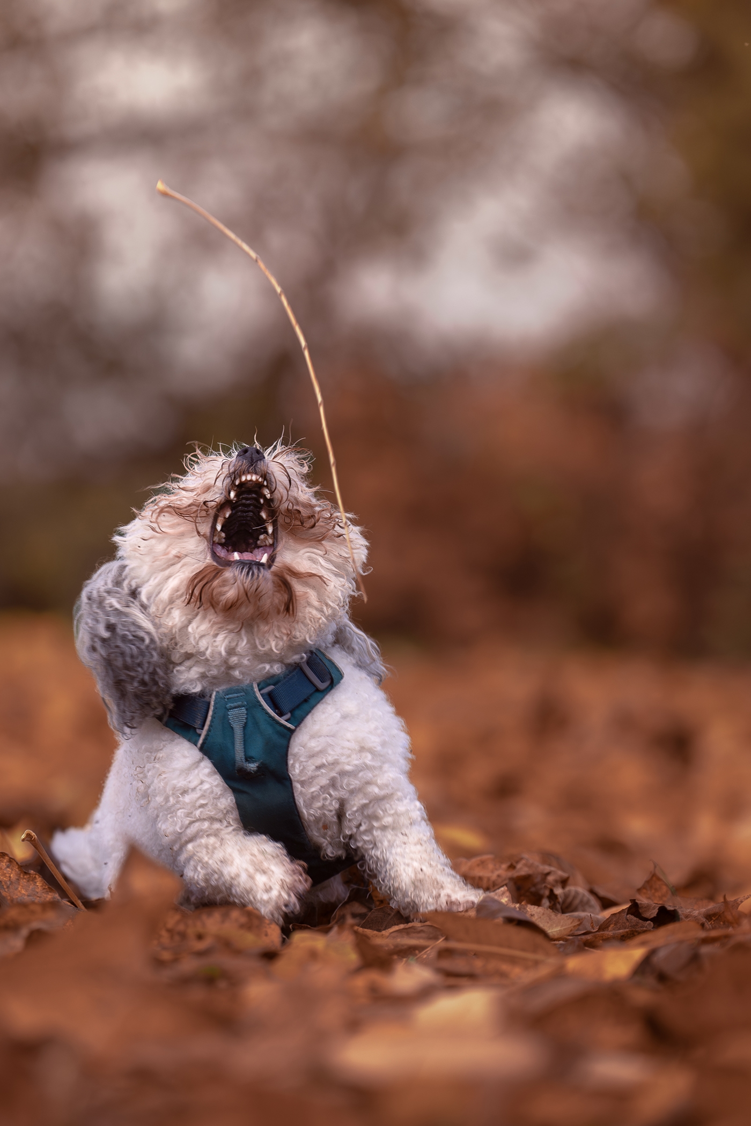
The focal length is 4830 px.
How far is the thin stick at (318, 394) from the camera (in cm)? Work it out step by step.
Endpoints: (156, 182), (366, 596)
Real size: about 30.8 cm
Size in pixels = sqrt((366 - 156)^2 + (596 - 182)^2) = 464 px
Depth = focal length * real size / size in pixels = 4830 * 30.8 / 464 = 320.6 cm
